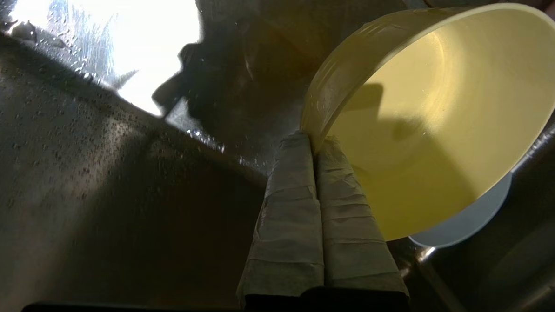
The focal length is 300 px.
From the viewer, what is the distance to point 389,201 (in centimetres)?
21.3

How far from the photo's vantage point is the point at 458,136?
8.27 inches

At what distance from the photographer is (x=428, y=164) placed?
0.220m

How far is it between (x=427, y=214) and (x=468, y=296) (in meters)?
0.208

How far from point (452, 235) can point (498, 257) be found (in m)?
0.057

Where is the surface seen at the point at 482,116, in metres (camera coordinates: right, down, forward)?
(0.137, -0.027, 0.196)

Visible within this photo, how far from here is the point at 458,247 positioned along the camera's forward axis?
357mm

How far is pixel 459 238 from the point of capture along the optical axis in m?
0.326

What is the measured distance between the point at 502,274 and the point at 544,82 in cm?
25.5

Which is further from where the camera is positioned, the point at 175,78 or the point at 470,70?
the point at 175,78

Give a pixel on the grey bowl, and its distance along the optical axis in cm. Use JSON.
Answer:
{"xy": [465, 223], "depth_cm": 31.9}

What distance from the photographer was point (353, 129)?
8.01 inches

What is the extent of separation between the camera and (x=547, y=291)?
28.7 cm

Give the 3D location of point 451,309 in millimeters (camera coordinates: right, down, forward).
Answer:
(203, 179, 338)

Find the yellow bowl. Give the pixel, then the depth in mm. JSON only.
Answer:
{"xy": [447, 114], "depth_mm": 208}

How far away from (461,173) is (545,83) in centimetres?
7.6

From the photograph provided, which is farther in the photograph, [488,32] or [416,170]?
[416,170]

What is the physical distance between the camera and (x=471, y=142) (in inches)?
8.08

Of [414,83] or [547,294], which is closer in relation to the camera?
[414,83]
